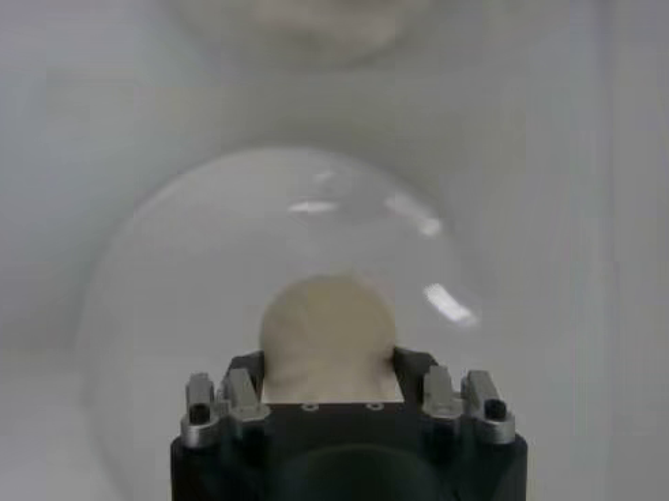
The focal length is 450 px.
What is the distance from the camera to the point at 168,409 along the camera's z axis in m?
0.321

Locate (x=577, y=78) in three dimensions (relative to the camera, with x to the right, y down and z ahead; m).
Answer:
(0.242, -0.172, 0.462)

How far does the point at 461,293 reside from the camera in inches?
15.39

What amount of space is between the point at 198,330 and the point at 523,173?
0.328m

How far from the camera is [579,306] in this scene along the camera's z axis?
0.445m

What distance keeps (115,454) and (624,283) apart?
488mm

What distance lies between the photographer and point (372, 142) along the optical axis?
390mm

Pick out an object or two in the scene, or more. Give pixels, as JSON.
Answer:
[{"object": "bun", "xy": [329, 327]}]

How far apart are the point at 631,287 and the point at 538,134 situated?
0.604 feet

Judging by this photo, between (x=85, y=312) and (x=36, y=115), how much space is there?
14.7cm

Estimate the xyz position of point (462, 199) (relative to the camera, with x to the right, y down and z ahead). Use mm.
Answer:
(115, -46, 413)

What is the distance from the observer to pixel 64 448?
11.84 inches

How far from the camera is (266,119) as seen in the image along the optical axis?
36.3 cm

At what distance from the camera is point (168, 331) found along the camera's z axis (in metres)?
0.324

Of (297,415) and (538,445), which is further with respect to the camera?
(538,445)

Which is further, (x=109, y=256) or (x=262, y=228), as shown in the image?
(x=262, y=228)

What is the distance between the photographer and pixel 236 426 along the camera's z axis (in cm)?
14.8

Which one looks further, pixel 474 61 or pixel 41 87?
pixel 474 61
